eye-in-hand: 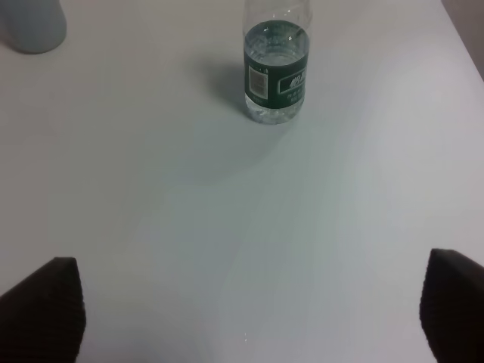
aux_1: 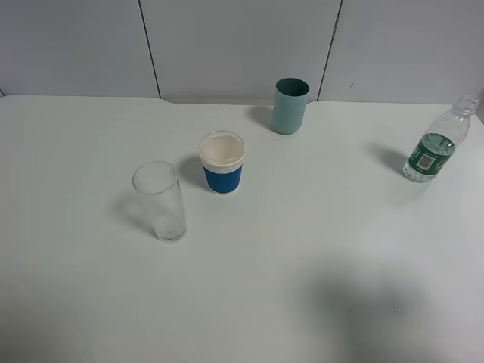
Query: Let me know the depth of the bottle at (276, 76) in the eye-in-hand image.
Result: 36.1 cm
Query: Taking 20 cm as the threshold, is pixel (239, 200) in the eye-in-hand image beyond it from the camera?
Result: Yes
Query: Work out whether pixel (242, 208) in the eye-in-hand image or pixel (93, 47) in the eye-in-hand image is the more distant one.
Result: Pixel (93, 47) in the eye-in-hand image
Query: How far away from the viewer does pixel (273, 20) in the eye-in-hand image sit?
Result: 33.8 cm
